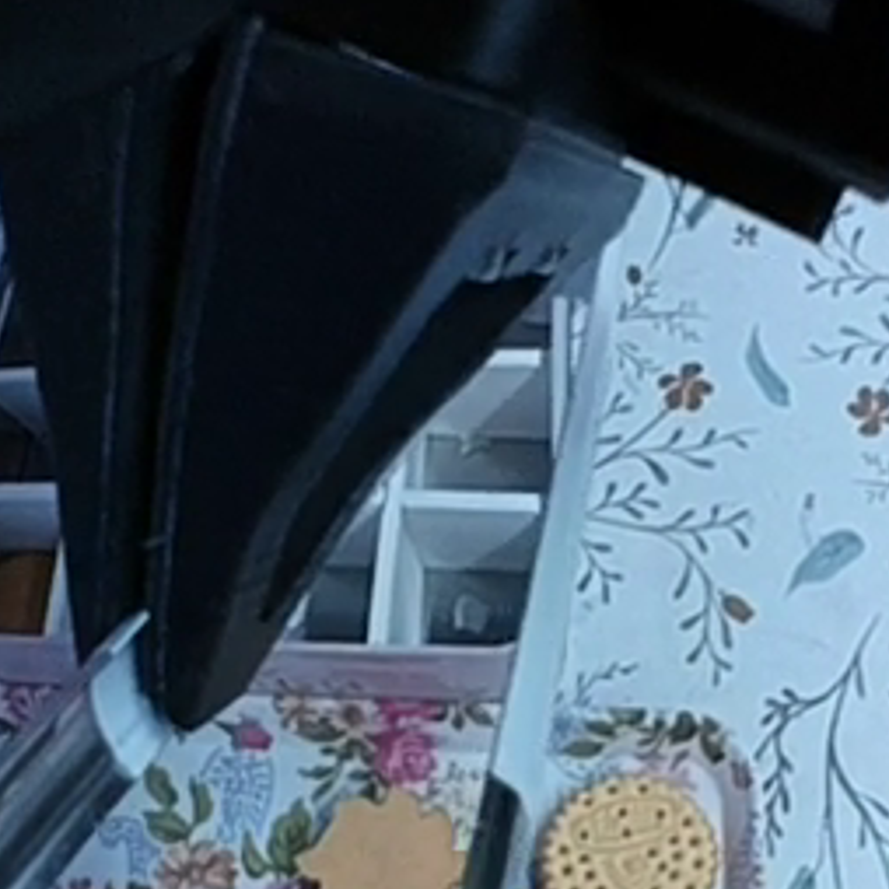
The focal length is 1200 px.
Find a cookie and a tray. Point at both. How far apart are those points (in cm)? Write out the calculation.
Cookie: at (631, 852), depth ≈ 31.4 cm
Tray: at (218, 827), depth ≈ 33.6 cm
Offset across the image ≈ 11.6 cm
Depth offset = 33.6 − 31.4 = 2.2 cm
Total distance = √(offset across the image² + depth offset²) = √(11.6² + 2.2²) = 11.8 cm
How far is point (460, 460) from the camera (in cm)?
34.3
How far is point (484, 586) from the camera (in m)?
0.348
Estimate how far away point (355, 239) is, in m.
0.085
